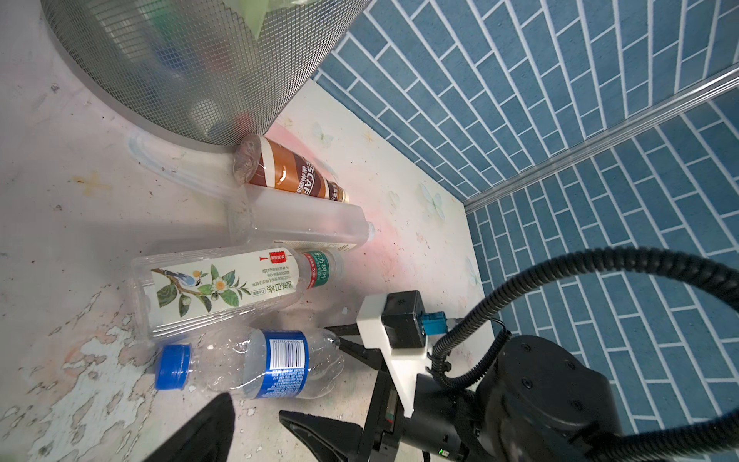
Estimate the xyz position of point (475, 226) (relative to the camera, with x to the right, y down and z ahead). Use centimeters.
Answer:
(40.7, -8.4, 91.2)

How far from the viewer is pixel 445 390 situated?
0.221 m

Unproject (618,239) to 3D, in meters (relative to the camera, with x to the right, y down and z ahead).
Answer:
(0.630, -0.030, 0.629)

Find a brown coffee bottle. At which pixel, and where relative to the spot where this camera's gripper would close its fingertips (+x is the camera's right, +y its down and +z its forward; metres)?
[291, 176], offset (-0.080, -0.134, 0.211)

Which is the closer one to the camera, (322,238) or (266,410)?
(266,410)

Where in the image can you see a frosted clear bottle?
(304, 223)

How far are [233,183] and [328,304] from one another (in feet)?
0.614

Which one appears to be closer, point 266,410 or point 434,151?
point 266,410

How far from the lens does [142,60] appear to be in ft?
0.670

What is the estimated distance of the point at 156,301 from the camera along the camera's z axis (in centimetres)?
17.8

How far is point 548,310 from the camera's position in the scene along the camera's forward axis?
0.700 meters

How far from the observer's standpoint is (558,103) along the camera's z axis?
23.53 inches

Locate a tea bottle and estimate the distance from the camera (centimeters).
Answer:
[223, 288], 21.0 centimeters

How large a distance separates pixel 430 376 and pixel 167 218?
0.941 ft

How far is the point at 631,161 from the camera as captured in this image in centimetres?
64.5

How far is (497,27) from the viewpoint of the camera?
45.8cm

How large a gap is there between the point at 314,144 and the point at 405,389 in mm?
374

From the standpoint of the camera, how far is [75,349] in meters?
0.187

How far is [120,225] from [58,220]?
0.036 meters

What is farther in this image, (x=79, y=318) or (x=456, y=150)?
(x=456, y=150)
